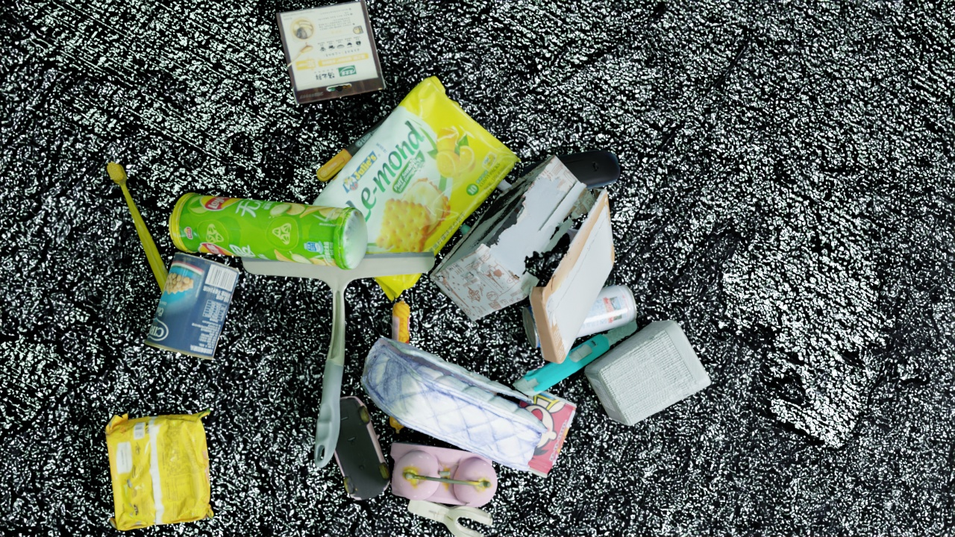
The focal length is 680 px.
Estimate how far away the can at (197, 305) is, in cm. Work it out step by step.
Edges: (207, 259), (178, 352)
Actual size across the line of sight ≈ 11.3 cm
Size in pixels = sqrt((207 - 178)^2 + (352 - 259)^2) = 97 px
Distance from the camera = focal length * actual size / size in pixels = 680 * 11.3 / 97 = 79.2 cm
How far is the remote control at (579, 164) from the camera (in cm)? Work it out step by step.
Edges: (520, 175), (619, 162)
Actual size across the line of sight ≈ 13.1 cm
Size in pixels = sqrt((619 - 520)^2 + (175 - 162)^2) = 100 px
Distance from the camera = focal length * actual size / size in pixels = 680 * 13.1 / 100 = 89.1 cm
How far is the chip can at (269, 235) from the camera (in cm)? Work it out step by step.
Edges: (168, 221), (368, 241)
Actual size across the line of sight ≈ 23.0 cm
Size in pixels = sqrt((368 - 168)^2 + (241 - 221)^2) = 201 px
Distance from the camera = focal length * actual size / size in pixels = 680 * 23.0 / 201 = 77.8 cm
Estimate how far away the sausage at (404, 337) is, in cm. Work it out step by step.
Edges: (401, 299), (399, 431)
Actual size across the line of sight ≈ 16.2 cm
Size in pixels = sqrt((401 - 399)^2 + (431 - 299)^2) = 132 px
Distance from the camera = focal length * actual size / size in pixels = 680 * 16.2 / 132 = 83.5 cm
